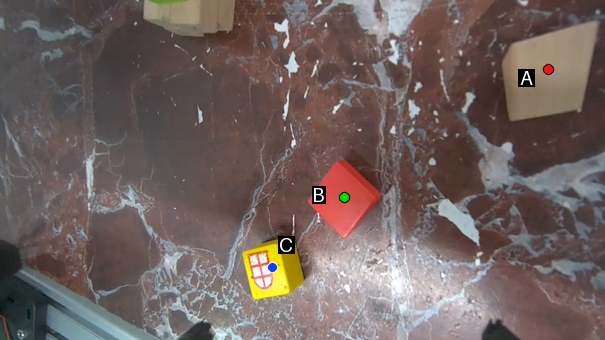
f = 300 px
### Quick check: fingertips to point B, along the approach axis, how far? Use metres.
0.080 meters

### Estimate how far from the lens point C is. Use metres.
0.181 meters

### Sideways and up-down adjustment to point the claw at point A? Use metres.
0.090 meters to the right; 0.066 meters up

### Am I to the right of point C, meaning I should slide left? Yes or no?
yes

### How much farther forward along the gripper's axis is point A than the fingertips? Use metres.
0.069 meters

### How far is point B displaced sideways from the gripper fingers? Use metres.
0.002 meters to the right

